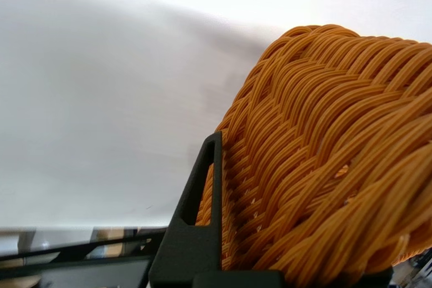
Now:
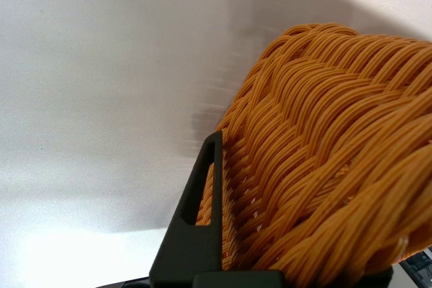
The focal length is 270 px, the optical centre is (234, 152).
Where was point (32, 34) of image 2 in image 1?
out of view
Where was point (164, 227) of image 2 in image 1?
hidden
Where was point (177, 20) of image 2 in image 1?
out of view
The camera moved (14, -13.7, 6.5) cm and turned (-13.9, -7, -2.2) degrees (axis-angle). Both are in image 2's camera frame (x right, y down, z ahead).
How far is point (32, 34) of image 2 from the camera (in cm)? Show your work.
In image 1: out of view, so can't triangulate
Depth ~ 10.6 cm
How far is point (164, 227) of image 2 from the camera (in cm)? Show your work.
In image 1: hidden, so can't triangulate
Depth ~ 23.4 cm
